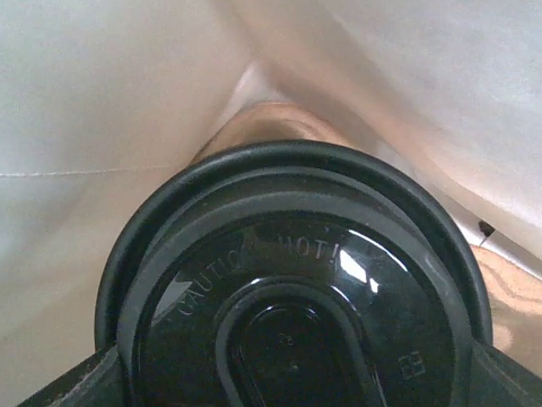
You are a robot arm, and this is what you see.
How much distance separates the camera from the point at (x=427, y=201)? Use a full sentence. The camera is separated from the point at (x=427, y=201) by 9.5 centimetres.
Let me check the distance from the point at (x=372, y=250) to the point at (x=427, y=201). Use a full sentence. The actual distance between the point at (x=372, y=250) and the point at (x=427, y=201) is close to 2.2 centimetres.
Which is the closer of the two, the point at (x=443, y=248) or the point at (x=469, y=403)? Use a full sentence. In the comparison between the point at (x=443, y=248) and the point at (x=469, y=403), the closer to the camera is the point at (x=469, y=403).
